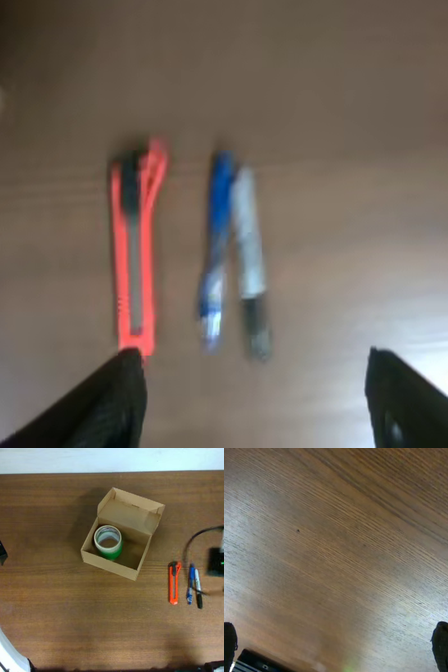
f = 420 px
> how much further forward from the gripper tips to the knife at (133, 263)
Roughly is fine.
Measured along the approach axis, the fingertips are short of the knife at (133, 263) by 19 centimetres.
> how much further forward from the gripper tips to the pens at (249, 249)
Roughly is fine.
Measured along the approach axis, the fingertips are short of the pens at (249, 249) by 20 centimetres.
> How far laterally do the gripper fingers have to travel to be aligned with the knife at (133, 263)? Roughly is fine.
Centering the tool tip on the knife at (133, 263) calls for a sideways translation of 9 centimetres to the left.
